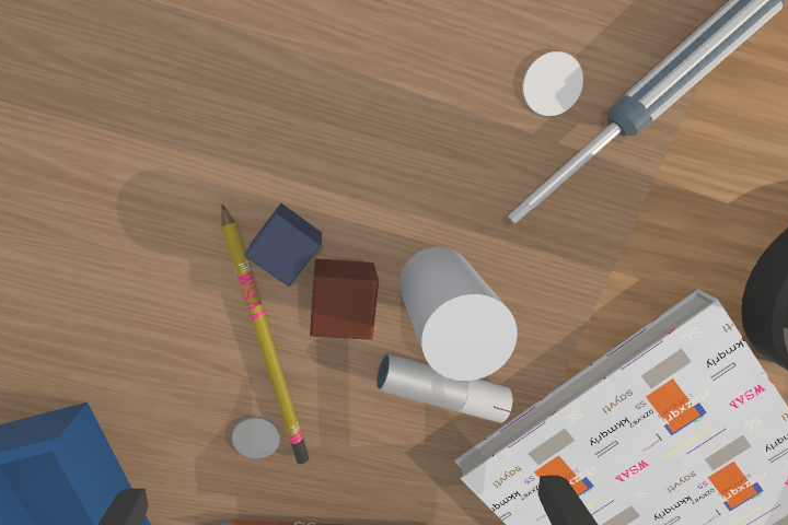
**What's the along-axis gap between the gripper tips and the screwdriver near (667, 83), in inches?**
4.8in from the fingertips.

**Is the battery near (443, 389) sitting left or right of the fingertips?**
Right for the battery near (443, 389).

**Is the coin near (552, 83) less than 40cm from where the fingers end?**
Yes.

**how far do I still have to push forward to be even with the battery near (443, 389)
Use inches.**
Approx. 4.7in.

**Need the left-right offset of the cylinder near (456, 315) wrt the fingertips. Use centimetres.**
Estimate: 4.1cm to the right.

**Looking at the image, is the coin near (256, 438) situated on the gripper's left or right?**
Left, as far as I can tell.

